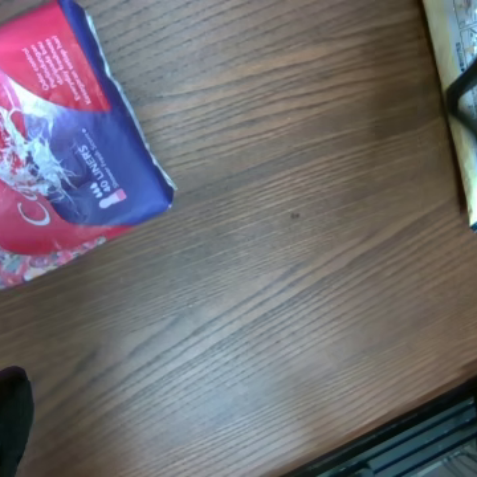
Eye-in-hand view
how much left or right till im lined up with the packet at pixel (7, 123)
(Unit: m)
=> Estimate: 0.130 metres to the left.
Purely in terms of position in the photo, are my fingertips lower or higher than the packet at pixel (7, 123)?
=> The fingertips are lower in the photo.
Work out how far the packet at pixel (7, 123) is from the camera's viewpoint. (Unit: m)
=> Somewhere near 0.230 metres.
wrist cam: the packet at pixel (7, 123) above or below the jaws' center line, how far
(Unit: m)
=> You need 0.027 metres up.
